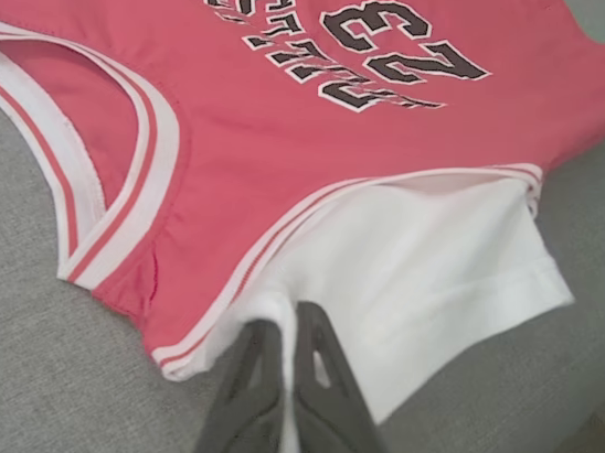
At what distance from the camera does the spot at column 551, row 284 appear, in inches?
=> 6.0
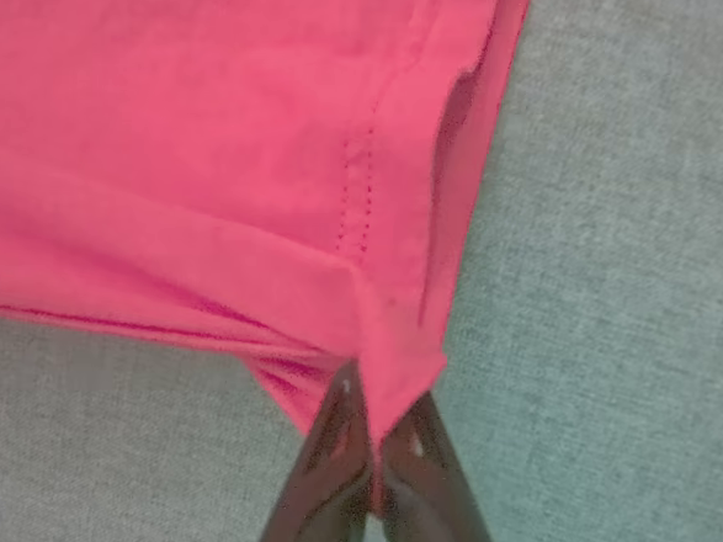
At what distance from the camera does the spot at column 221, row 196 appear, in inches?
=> 5.4
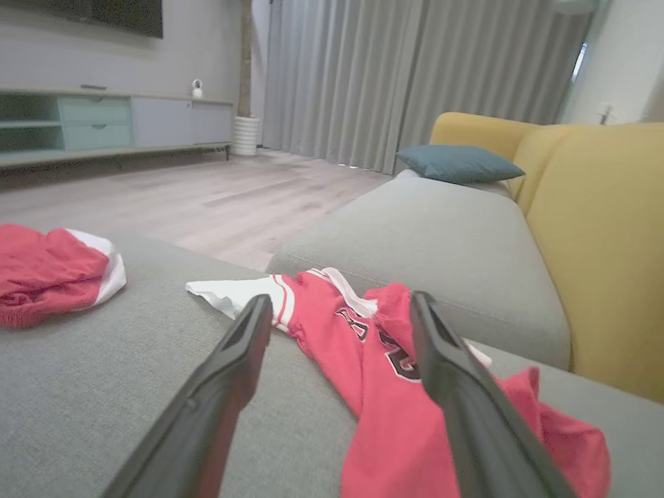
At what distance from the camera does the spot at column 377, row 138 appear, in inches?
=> 145.0
